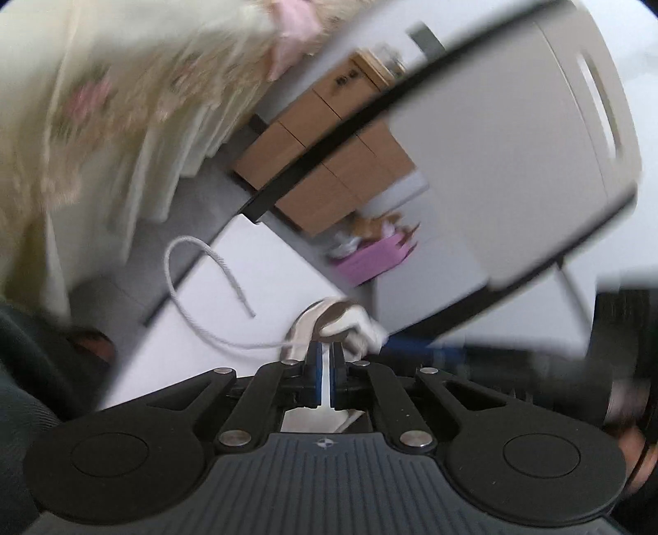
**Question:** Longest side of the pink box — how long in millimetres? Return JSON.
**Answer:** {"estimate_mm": 302}

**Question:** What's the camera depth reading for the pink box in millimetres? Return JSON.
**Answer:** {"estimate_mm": 1179}

